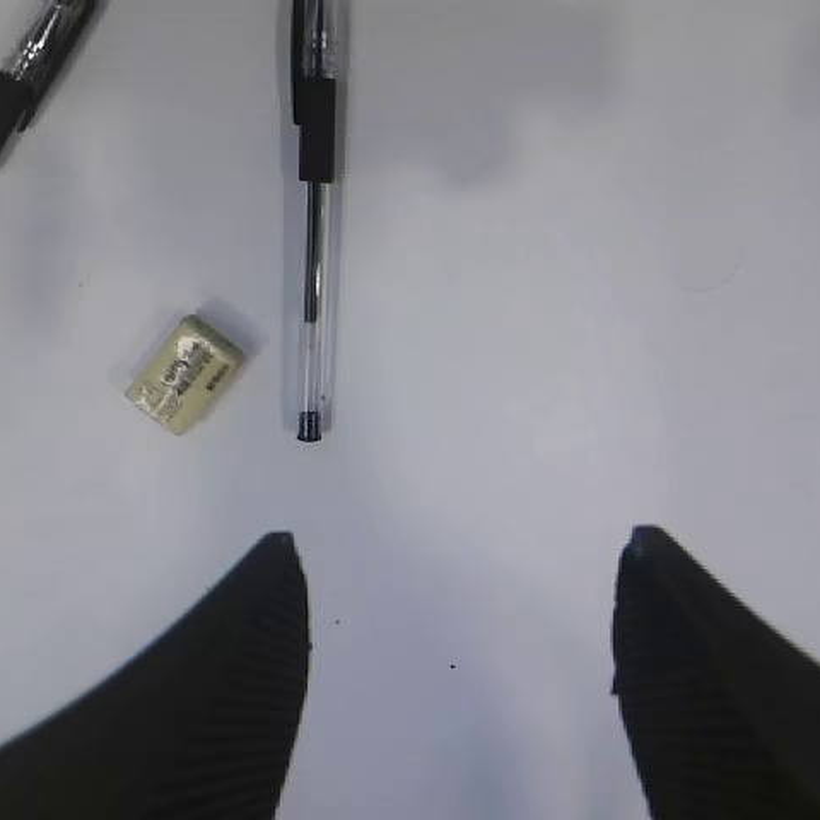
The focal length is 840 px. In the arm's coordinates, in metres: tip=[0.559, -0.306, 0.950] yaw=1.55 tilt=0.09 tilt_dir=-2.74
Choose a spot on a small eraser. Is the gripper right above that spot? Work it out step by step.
Small eraser: at (181, 383)
Going straight down, the gripper lands at: (465, 294)
Error right in the image ≈ -0.088 m
Error up in the image ≈ -0.026 m
Image right, in the arm's axes = (cos(yaw), sin(yaw)) = (cos(1.55), sin(1.55)) = (0.021, 1.000)
Image up, in the arm's axes = (-sin(yaw), cos(yaw)) = (-1.000, 0.021)
Move = error right * image right + error up * image up = -0.088 * (0.021, 1.000) + (-0.026) * (-1.000, 0.021) = (0.024, -0.089) m
Target = tip + move = (0.559, -0.306) + (0.024, -0.089) = (0.583, -0.395) m
Distance to move = sqrt(0.024^2 + (-0.089)^2) = 0.092 m
Lined up (within 0.02 m)? 0.092 >= 0.02, so no
